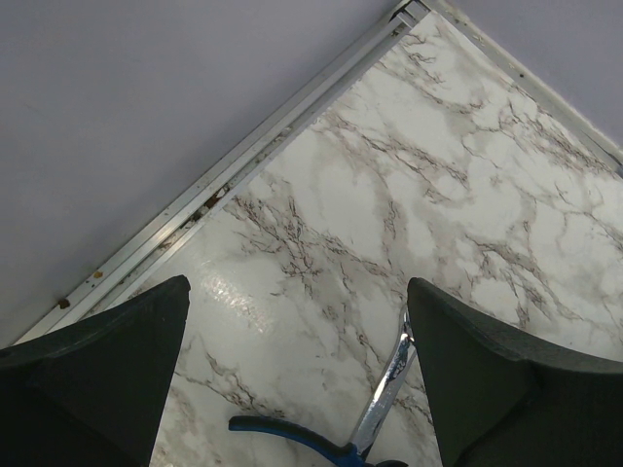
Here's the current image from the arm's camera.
how far away is pixel [519, 400] from the camera in this shot
(in metres)
=> Maybe 0.068 m.
How far would I have to move to get from pixel [509, 131] to pixel [493, 87] in a straight line? (in metres)
=> Close to 0.062 m.
ok so pixel [305, 400] and pixel [509, 131], which one is further away from the camera in this shot
=> Pixel [509, 131], it's more distant.
Give me the depth of pixel [345, 270]. (in metres)
=> 0.365 m, roughly.
